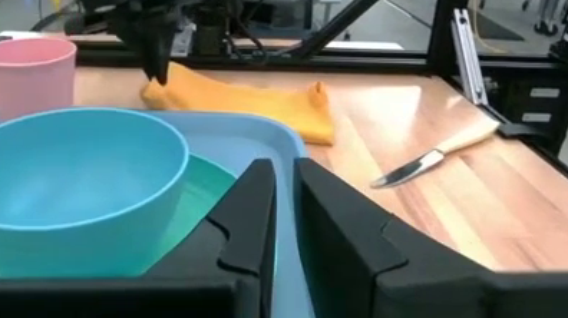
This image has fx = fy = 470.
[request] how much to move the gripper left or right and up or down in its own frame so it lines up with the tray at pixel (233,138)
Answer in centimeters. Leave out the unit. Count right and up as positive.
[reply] (-1.3, -16.1)
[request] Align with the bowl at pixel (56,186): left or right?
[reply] left
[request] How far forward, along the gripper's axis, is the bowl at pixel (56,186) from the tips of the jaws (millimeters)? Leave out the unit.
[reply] 203
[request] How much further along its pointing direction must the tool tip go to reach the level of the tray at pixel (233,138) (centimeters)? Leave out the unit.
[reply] 35.6
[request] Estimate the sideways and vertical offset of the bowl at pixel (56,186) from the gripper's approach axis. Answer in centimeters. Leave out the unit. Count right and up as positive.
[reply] (-14.4, -12.9)
